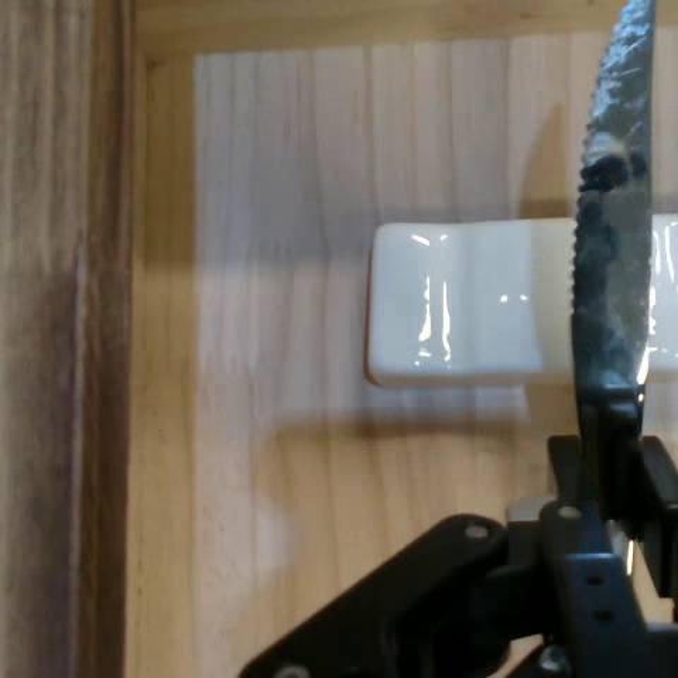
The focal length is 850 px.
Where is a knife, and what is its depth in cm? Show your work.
Position in the image: (613, 236)
Edges: (575, 258), (650, 260)
Size in pixels = √((650 − 575)² + (260 − 258)²) = 75 px
Real size ≈ 1.5 cm
Depth = focal length × real size ÷ size in pixels = 850 × 1.5 ÷ 75 = 17.0 cm
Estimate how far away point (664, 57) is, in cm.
24.5
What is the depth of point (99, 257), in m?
0.142
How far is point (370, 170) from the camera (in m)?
0.249
